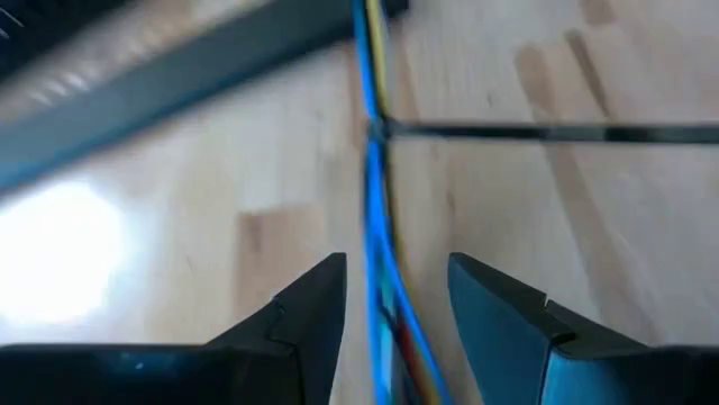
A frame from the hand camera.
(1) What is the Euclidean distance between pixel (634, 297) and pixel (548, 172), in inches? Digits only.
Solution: 1.9
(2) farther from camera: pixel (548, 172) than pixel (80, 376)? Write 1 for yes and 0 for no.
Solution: 1
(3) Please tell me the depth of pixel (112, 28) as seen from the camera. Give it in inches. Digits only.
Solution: 10.1
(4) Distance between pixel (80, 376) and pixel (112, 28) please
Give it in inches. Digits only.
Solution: 11.9
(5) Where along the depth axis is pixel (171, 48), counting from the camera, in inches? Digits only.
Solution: 8.5
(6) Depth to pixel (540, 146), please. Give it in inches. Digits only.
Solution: 5.3
